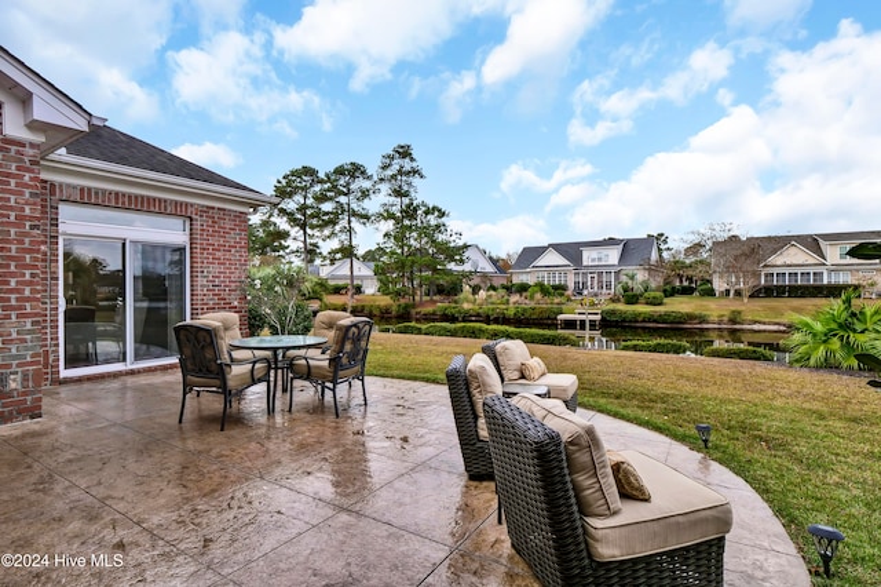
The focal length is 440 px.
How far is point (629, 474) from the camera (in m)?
1.927
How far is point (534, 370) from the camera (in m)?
4.643
